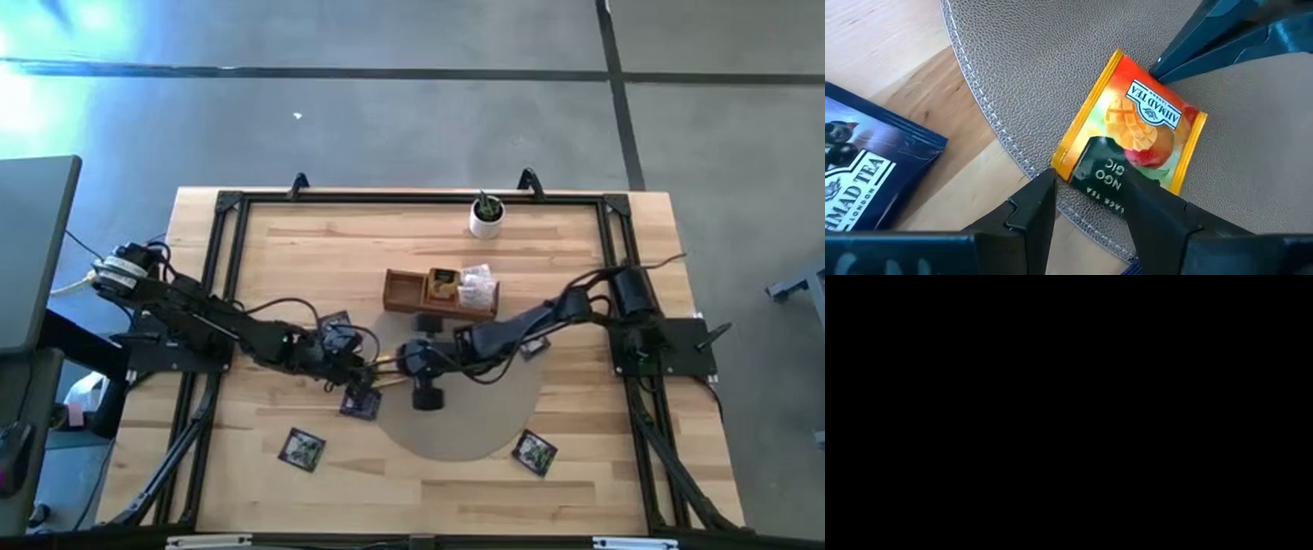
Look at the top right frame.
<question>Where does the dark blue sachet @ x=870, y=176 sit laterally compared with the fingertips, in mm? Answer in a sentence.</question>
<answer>The left/right gap between the gripper fingers and the dark blue sachet @ x=870, y=176 measures 82 millimeters left.</answer>
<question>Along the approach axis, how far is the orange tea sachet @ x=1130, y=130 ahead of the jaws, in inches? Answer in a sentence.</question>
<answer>Along where the gripper points, the separation between its tips and the orange tea sachet @ x=1130, y=130 is 0.9 inches.</answer>
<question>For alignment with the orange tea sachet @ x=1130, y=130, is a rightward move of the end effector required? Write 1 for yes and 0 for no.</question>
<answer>1</answer>
